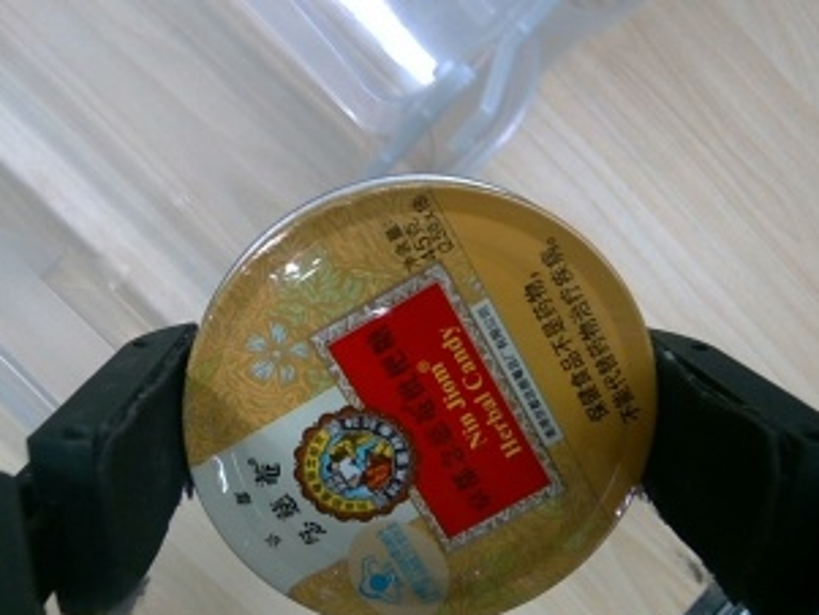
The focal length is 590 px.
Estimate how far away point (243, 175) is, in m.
0.266
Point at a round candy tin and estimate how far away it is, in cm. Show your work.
Location: (420, 382)
Opposite edges: (186, 402), (654, 402)
Apparent span = 654 - 186 = 468 px
Actual span ~ 6.0 cm
Distance = focal length * actual span / apparent span = 590 * 6.0 / 468 = 7.6 cm
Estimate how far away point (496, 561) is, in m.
0.079
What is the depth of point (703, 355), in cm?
8.2
